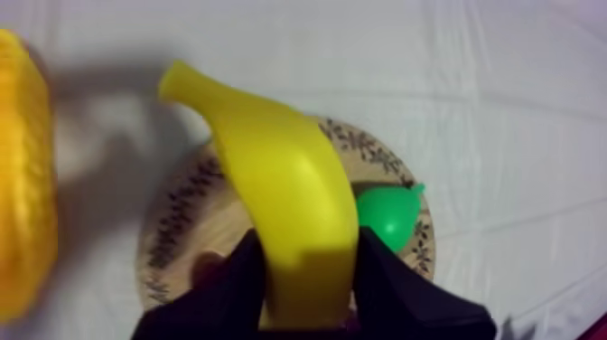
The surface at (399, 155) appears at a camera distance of 0.388 metres.
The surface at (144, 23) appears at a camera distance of 0.294 metres.
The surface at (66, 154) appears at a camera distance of 0.279 metres.
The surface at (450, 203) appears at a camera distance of 0.417 metres.
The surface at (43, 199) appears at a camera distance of 0.196 metres.
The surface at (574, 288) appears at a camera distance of 0.535 metres.
